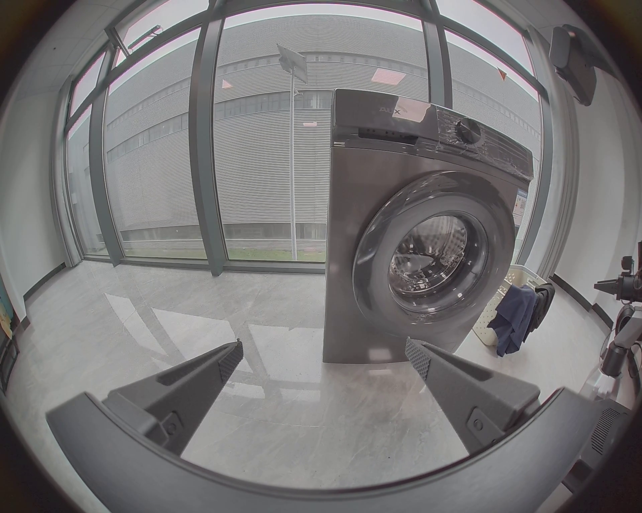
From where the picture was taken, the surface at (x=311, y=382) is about 54.9 centimeters away.
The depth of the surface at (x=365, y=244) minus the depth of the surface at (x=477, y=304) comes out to -7.4 centimeters.
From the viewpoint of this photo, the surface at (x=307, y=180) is 102.6 centimeters away.
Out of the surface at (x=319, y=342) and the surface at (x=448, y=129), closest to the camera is the surface at (x=448, y=129).
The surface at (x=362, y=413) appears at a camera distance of 44.1 centimeters.
